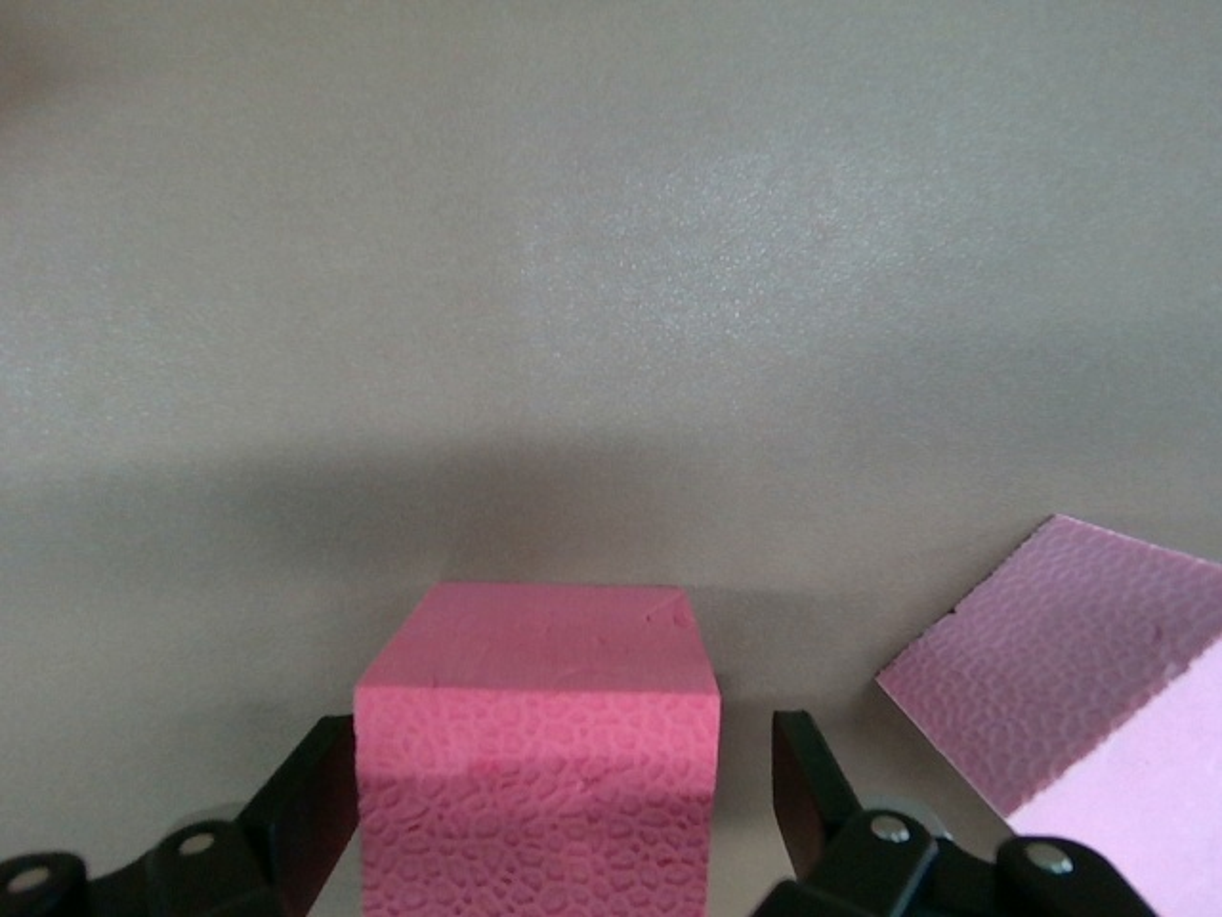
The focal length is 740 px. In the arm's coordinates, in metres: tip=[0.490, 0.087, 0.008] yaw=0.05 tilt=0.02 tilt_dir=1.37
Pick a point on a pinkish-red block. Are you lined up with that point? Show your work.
Pinkish-red block: at (537, 721)
Going straight down, the gripper lands at: (566, 730)
Offset right in the image ~ -0.002 m
Offset up in the image ~ 0.022 m
Image right, in the arm's axes = (cos(yaw), sin(yaw)) = (cos(0.05), sin(0.05)) = (0.999, 0.050)
Image up, in the arm's axes = (-sin(yaw), cos(yaw)) = (-0.050, 0.999)
Move = offset right * image right + offset up * image up = -0.002 * (0.999, 0.050) + 0.022 * (-0.050, 0.999) = (-0.003, 0.022) m
Goal = tip + move = (0.490, 0.087) + (-0.003, 0.022) = (0.487, 0.109) m
Distance to move = sqrt((-0.003)**2 + 0.022**2) = 0.022 m
Lined up (within 0.02 m)? 0.022 >= 0.02, so no
